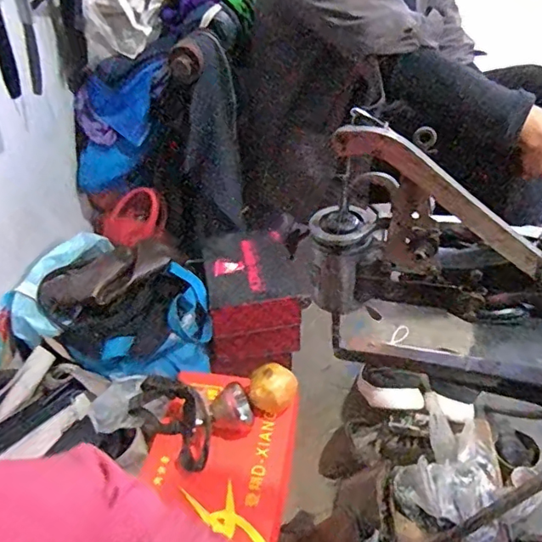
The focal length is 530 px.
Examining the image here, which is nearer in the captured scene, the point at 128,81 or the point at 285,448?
the point at 285,448

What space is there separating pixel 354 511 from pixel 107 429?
39.0 cm

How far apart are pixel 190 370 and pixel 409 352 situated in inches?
18.65

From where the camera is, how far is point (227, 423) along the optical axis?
0.80m

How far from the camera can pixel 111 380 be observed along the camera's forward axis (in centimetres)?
86.1

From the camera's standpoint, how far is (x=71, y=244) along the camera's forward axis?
98.0 cm

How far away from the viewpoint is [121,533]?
1.057 ft

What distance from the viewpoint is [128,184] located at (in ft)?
3.61

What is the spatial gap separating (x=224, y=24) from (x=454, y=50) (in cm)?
43.4

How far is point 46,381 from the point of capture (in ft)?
2.79

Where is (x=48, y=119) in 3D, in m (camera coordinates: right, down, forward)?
(-0.413, -0.282, 0.982)

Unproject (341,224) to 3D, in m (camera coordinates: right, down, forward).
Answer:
(0.064, -0.042, 0.483)

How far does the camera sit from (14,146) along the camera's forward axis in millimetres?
917

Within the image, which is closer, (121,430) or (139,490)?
(139,490)

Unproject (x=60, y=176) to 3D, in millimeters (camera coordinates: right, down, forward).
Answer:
(-424, -191, 1063)

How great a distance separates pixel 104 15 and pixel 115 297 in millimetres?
511

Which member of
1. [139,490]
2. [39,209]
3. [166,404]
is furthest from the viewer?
[39,209]

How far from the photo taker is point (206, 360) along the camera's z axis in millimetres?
937

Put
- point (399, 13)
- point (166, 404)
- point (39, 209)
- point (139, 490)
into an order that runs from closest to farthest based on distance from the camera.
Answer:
point (139, 490) → point (399, 13) → point (166, 404) → point (39, 209)

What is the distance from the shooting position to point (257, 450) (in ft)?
2.60

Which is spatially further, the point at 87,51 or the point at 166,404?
the point at 87,51

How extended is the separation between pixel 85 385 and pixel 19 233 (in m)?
0.34

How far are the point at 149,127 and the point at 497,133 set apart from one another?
2.063 feet
